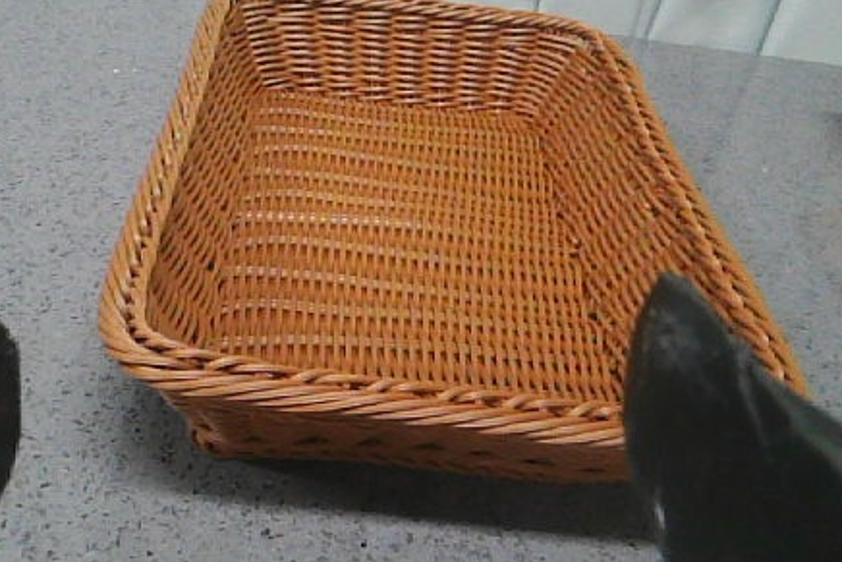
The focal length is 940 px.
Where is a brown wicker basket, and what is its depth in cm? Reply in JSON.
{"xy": [404, 211], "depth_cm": 48.4}
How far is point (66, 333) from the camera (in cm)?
39.2
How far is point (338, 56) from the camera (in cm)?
58.0
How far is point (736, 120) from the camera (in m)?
0.667
